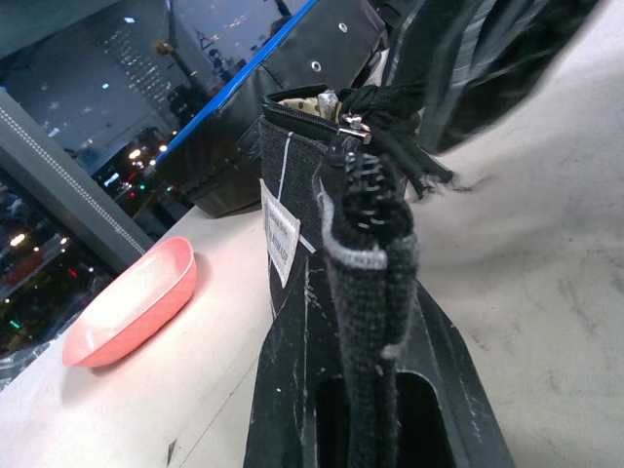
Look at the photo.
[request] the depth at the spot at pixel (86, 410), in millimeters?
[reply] Roughly 334 mm from the viewpoint.
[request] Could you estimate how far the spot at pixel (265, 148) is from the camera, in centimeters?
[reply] The spot at pixel (265, 148) sits about 14.6 cm away.
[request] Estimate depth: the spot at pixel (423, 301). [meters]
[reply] Its depth is about 0.074 m.
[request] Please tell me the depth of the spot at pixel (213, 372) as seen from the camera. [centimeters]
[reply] Close to 26.5 cm.
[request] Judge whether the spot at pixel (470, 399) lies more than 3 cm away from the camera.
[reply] yes
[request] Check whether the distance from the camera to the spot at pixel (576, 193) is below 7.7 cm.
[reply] no
